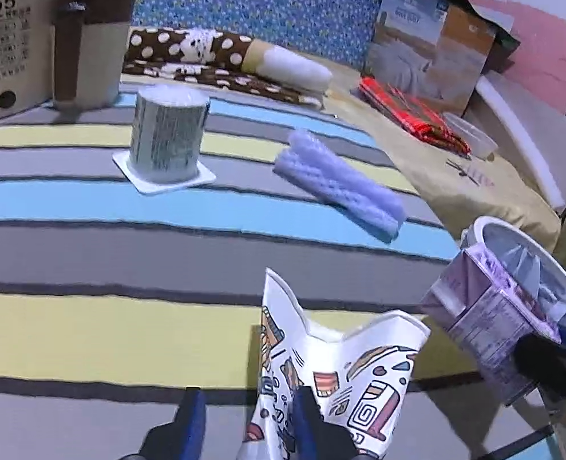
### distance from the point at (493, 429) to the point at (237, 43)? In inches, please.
It comes to 30.7 in.

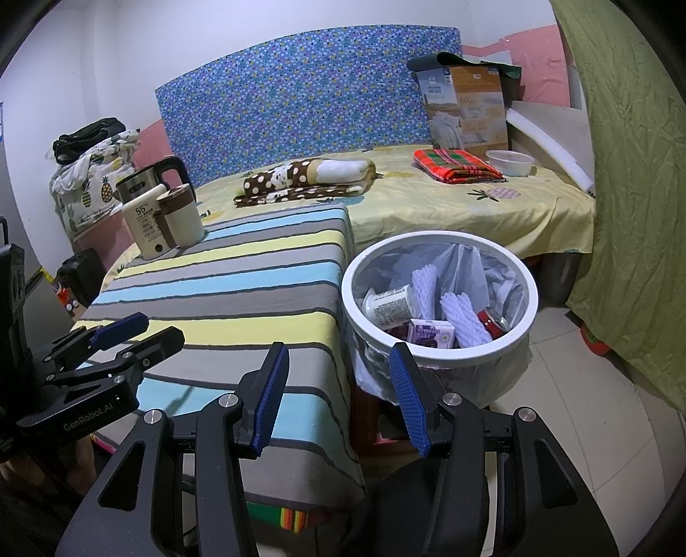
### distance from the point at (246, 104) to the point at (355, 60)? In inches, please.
It comes to 26.9 in.

